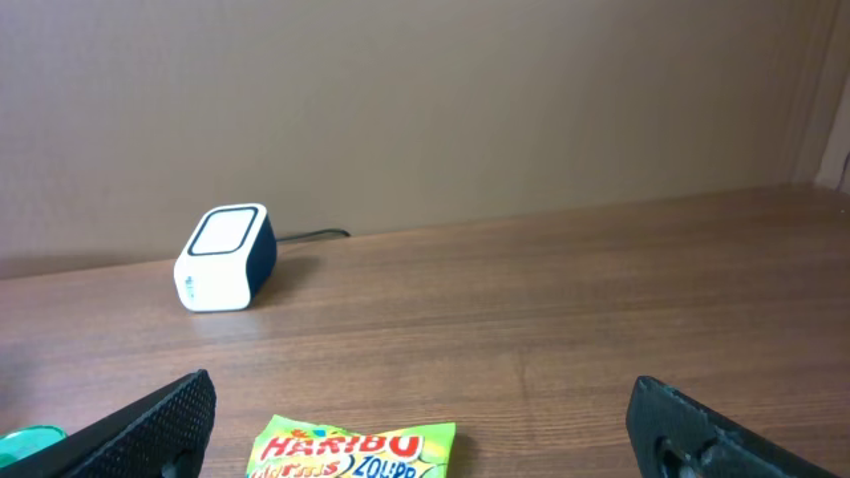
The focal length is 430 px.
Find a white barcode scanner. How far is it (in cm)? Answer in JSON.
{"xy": [229, 258], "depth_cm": 48.1}
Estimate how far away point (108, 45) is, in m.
0.537
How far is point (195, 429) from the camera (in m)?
0.087
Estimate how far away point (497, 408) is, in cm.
31.9
